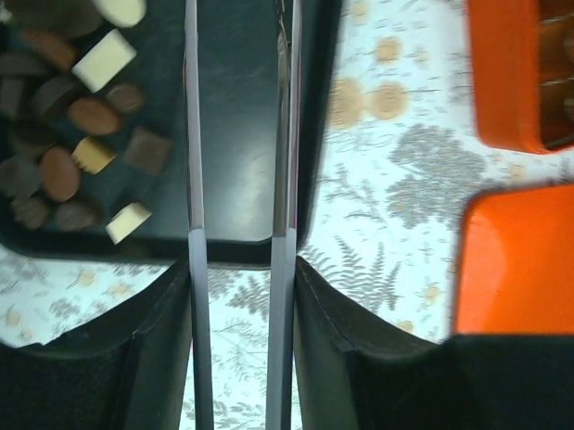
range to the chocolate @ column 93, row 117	27.6 cm
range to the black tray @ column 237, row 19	28.7 cm
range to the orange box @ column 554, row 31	28.4 cm
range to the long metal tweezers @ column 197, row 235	12.5 cm
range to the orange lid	37.8 cm
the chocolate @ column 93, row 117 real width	3.0 cm
